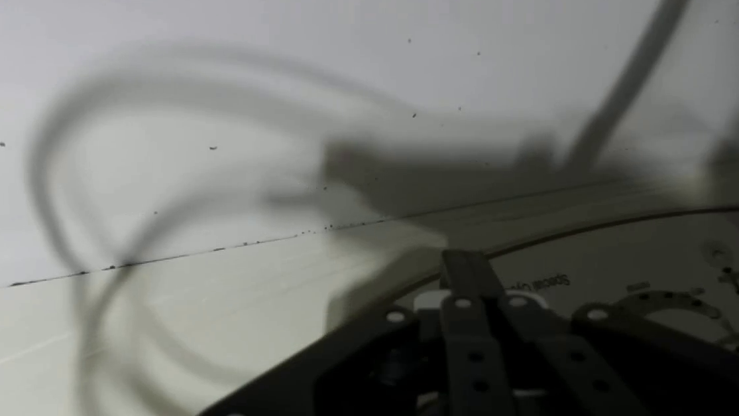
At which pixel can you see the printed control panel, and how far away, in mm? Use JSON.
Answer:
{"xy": [654, 267], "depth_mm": 255}

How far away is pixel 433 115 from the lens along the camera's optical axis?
219 millimetres

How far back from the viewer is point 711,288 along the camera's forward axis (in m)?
0.253

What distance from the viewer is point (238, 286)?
0.707 ft

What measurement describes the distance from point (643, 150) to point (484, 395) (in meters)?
0.243

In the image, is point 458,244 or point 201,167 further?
point 458,244

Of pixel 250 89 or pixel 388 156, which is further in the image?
pixel 388 156

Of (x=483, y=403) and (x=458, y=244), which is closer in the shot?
(x=483, y=403)

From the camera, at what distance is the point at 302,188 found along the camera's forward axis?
0.219 metres

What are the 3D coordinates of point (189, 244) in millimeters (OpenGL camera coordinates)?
(-80, -16, -217)

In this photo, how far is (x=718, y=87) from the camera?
0.265m

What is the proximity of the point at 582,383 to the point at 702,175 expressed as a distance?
27.3cm

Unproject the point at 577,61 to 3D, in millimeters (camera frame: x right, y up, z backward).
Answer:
(97, 68, -227)

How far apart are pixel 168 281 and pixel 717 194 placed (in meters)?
0.311

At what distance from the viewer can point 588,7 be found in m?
0.213

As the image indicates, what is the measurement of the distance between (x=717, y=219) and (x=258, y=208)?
0.855ft

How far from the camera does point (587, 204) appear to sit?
273mm

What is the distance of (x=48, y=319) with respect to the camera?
19.5cm
